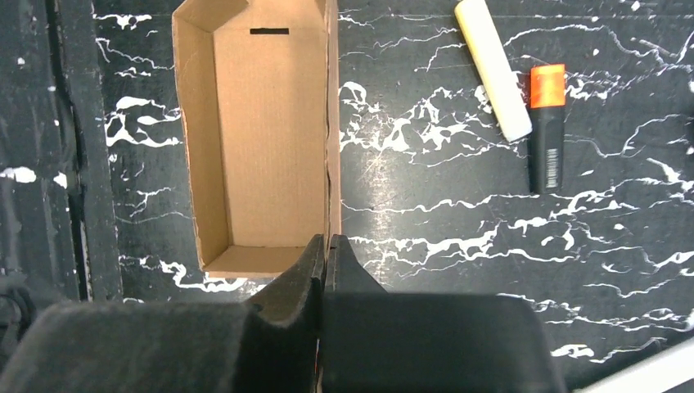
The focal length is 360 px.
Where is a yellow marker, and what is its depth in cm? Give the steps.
Location: (473, 16)
Edge pixels: (479, 73), (508, 62)
Size in pixels = √((508 − 479)² + (73 − 62)²) = 31 px
True size ≈ 2.4 cm
Depth = focal length × true size / size in pixels = 360 × 2.4 / 31 = 27.9 cm
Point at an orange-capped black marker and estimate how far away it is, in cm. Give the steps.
Location: (547, 98)
Edge pixels: (547, 65), (547, 192)
Size in pixels = 192 − 65 = 127 px
True size ≈ 10.3 cm
Depth = focal length × true size / size in pixels = 360 × 10.3 / 127 = 29.2 cm
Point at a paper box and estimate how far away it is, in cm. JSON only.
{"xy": [256, 45], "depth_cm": 27.3}
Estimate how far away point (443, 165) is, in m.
0.305
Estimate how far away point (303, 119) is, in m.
0.285
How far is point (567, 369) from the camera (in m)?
0.334
